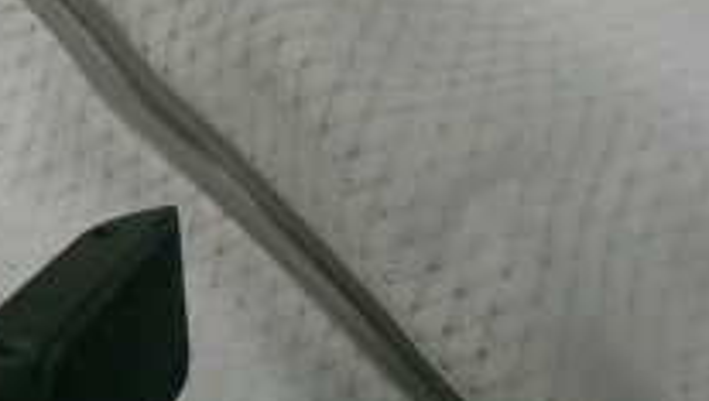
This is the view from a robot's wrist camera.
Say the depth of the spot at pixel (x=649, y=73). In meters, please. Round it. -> ~0.16 m
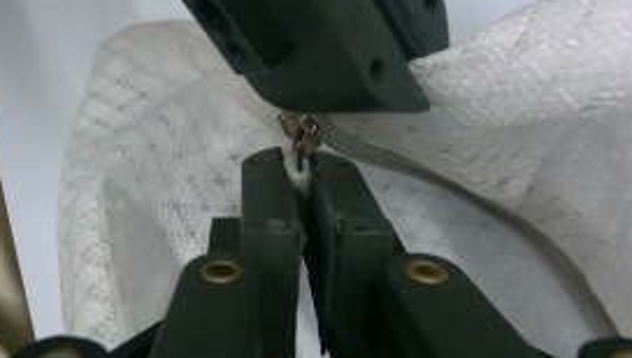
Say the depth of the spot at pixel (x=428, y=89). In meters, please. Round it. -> ~0.07 m
